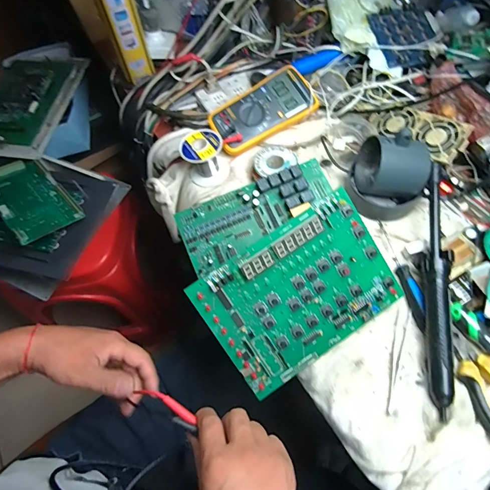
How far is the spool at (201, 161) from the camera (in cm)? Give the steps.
Endpoints: (197, 129), (212, 186)
Physical size: about 9.5 cm
Size in pixels = sqrt((212 - 197)^2 + (186 - 129)^2) = 59 px
Focal length: about 350 px
Depth = focal length * physical size / size in pixels = 350 * 9.5 / 59 = 56.4 cm
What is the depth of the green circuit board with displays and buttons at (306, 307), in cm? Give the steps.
Endpoints: (218, 343), (374, 243)
Physical size: about 21.6 cm
Size in pixels = sqrt((374 - 218)^2 + (343 - 243)^2) = 185 px
Depth = focal length * physical size / size in pixels = 350 * 21.6 / 185 = 40.9 cm
